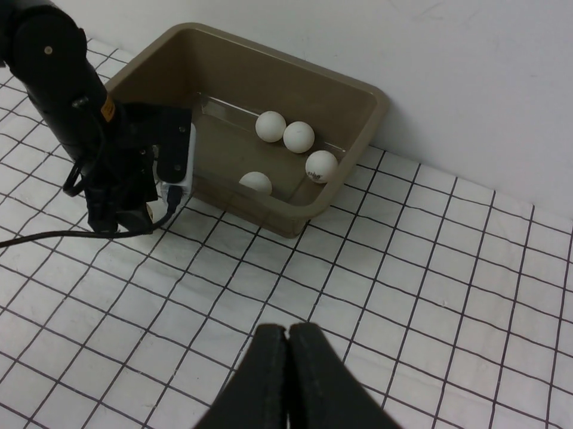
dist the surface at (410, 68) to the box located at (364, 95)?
6.1 centimeters.
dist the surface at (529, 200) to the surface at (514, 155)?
7.2 centimeters.
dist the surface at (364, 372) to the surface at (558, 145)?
33.2 centimeters.
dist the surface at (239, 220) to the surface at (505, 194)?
33.7 centimeters.
